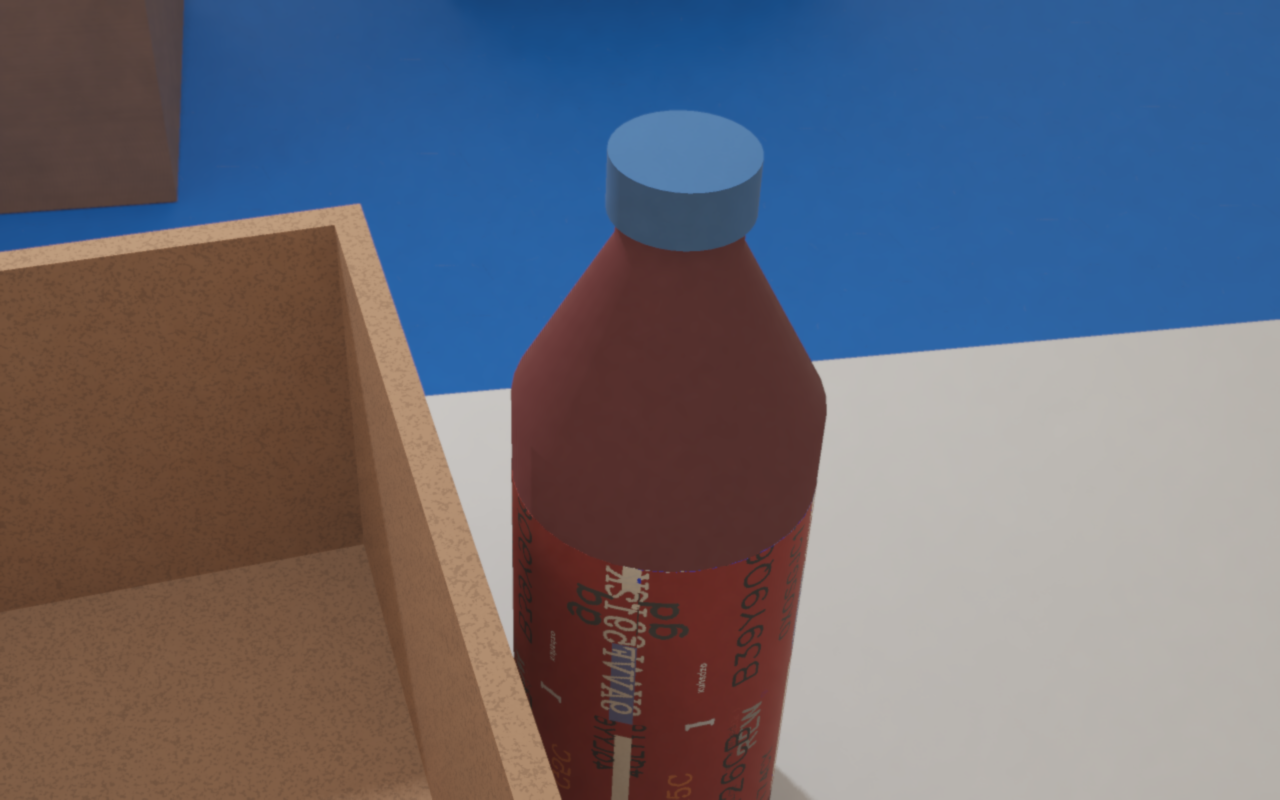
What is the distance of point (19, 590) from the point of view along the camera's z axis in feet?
1.575

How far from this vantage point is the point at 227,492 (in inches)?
18.94

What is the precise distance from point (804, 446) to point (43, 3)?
1.461 m

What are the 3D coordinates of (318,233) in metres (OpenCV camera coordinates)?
(-0.084, -0.043, 0.435)

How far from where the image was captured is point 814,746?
46.2 centimetres

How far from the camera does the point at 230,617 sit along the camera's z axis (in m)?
0.485

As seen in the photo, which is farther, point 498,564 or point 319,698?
point 498,564

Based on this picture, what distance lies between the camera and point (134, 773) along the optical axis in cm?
44.2

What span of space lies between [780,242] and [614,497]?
1459mm

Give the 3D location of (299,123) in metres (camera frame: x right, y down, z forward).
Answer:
(-0.391, -0.317, 1.919)

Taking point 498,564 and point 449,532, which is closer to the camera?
point 449,532

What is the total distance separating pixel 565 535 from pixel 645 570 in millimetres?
18

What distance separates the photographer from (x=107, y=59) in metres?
1.662

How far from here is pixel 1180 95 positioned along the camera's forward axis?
2.053 metres

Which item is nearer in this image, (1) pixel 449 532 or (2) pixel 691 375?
(2) pixel 691 375

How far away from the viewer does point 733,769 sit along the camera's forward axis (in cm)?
39.7

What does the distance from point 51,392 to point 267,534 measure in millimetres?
82
